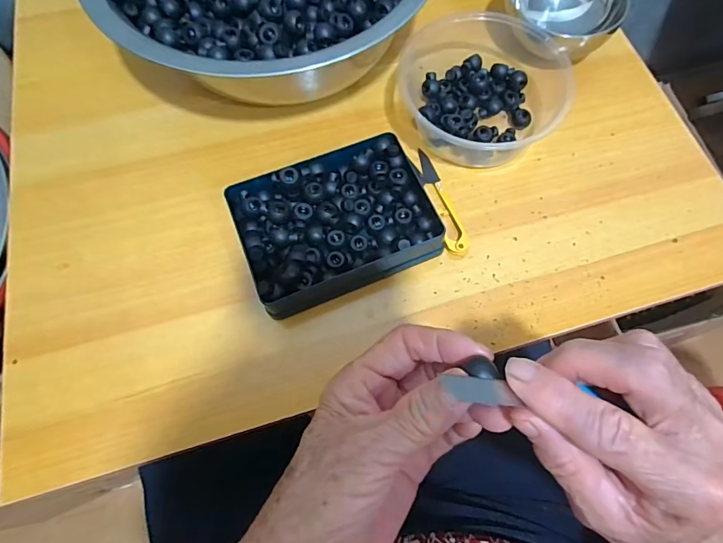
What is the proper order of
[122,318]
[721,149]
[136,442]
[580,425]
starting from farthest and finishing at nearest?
[721,149]
[122,318]
[136,442]
[580,425]

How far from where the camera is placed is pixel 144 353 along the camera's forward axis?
346mm

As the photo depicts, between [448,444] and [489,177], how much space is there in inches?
9.29

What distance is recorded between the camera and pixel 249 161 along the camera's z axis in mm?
402

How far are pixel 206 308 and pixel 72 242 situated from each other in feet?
0.41

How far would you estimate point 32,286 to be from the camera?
1.228 feet

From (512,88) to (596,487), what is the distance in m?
0.34

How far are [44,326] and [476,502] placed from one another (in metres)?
0.36

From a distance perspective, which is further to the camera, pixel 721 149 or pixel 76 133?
pixel 721 149

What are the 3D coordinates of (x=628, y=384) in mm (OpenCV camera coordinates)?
(107, 45, 167)

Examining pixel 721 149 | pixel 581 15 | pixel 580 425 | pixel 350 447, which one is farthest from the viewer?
pixel 721 149

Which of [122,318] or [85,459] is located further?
[122,318]

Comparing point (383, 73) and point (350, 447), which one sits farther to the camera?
point (383, 73)

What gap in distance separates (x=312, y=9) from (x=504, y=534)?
43.2 centimetres

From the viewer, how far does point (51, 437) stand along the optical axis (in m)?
0.33

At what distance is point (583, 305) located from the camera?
0.33 metres

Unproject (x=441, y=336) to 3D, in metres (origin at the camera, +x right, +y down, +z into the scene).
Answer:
(0.040, 0.032, 0.213)

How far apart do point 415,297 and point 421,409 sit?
15.5cm

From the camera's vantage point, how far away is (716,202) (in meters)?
0.35

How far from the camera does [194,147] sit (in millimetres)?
413

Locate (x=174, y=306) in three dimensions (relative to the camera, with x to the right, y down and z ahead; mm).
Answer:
(-142, 27, 361)

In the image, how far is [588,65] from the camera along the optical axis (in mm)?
416

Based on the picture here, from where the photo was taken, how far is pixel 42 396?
337 millimetres
